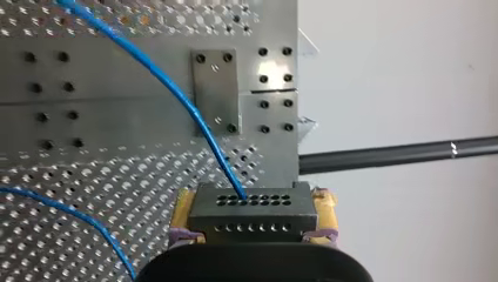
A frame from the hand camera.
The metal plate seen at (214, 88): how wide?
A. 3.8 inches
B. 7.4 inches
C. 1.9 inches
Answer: C
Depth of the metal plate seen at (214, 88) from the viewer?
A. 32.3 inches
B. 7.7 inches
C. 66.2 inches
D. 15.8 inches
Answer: D
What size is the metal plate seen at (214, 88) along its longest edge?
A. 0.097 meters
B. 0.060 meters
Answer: A
